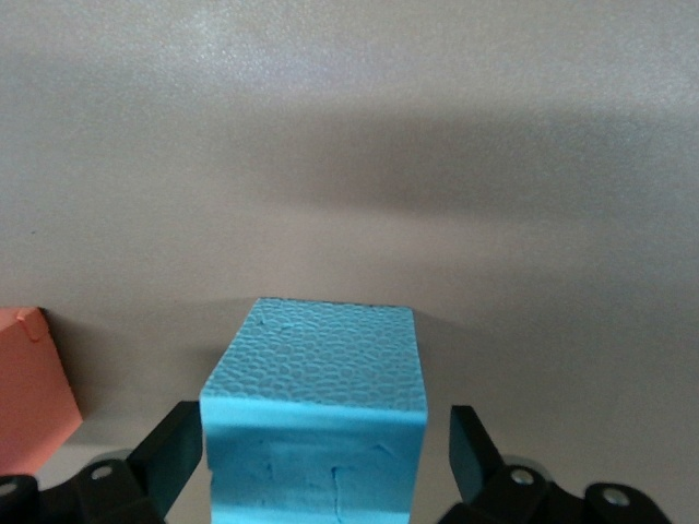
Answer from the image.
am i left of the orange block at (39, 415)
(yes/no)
no
